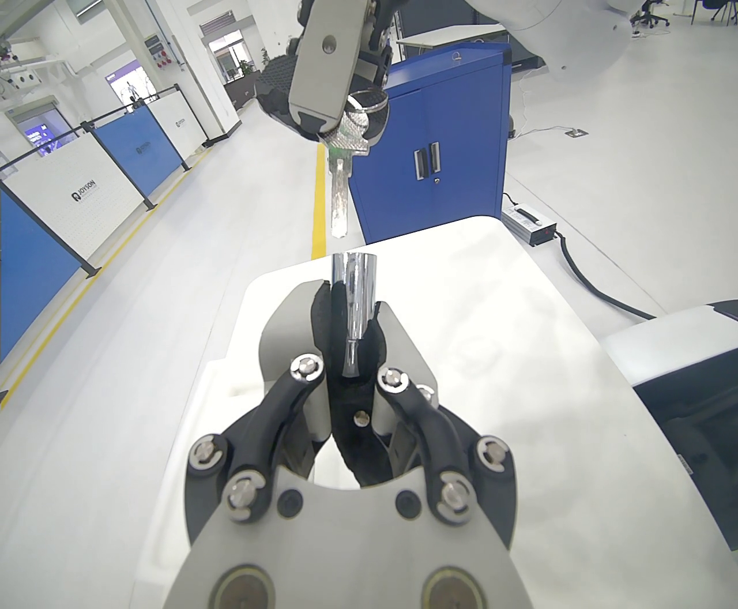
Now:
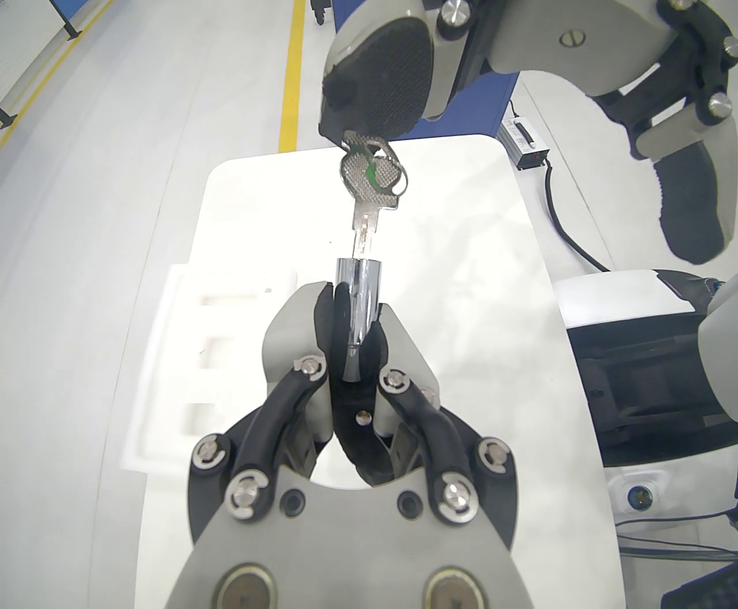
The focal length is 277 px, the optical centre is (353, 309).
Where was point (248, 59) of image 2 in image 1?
[284, 208]
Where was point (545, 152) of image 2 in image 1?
[553, 226]
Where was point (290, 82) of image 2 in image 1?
[317, 219]
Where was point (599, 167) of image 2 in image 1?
[613, 227]
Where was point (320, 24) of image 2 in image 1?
hidden
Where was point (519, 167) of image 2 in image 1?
[531, 244]
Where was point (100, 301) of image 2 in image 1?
[150, 418]
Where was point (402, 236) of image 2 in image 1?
[418, 309]
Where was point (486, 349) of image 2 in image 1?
[532, 409]
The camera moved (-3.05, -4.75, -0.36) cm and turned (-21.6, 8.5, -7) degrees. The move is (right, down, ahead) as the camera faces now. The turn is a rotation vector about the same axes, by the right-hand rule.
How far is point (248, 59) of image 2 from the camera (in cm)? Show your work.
Same point in image 1: (284, 208)
Lens distortion: too large to triangulate
Depth by eye ≈ 178.3 cm
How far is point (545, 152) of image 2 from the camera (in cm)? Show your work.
Same point in image 1: (553, 226)
Lens distortion: too large to triangulate
Depth by eye ≈ 117.5 cm
